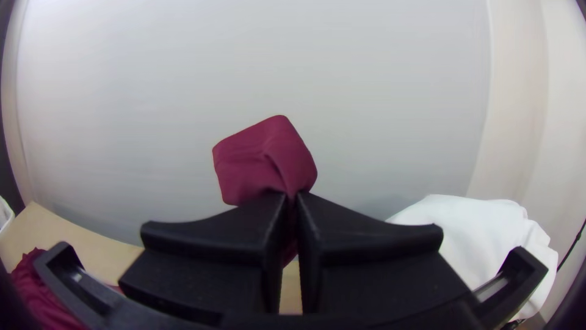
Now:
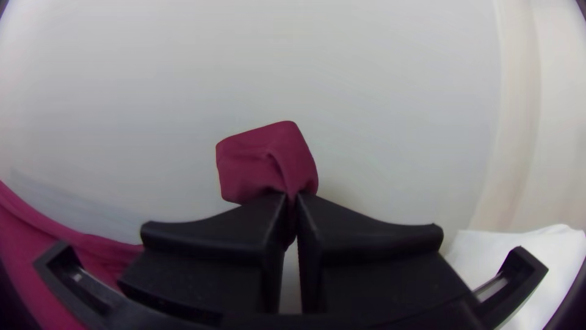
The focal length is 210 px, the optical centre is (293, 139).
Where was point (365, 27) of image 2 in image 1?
[359, 53]
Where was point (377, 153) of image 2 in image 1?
[369, 136]
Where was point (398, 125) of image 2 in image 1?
[384, 117]
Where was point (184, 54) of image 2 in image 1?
[245, 78]
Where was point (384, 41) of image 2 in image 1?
[373, 61]
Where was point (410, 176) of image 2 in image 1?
[398, 153]
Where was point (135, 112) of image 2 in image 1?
[214, 114]
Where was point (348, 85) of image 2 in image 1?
[347, 93]
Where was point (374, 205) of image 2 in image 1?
[370, 172]
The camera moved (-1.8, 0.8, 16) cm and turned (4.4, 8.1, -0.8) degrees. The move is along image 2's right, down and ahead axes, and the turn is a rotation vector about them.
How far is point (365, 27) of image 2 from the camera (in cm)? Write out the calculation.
Same point in image 1: (359, 53)
Lens distortion: too large to triangulate
Estimated depth ≈ 23.0 cm
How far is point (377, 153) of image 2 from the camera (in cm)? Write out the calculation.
Same point in image 1: (369, 136)
Lens distortion: small
Corrected for the turn = (369, 136) rotated by (-4.4, -8.1, 0.8) degrees = (337, 153)
Parallax in x = 337 - 377 = -40 px
Pixels from centre = 337 - 293 = 44 px
Depth = (focal length * move right - pixels from centre * move ahead) / parallax = (210 * (-1.8) - 44 * 16) / (-40) = (-378 - 704) / (-40) = -1082 / (-40) = 27.1 cm
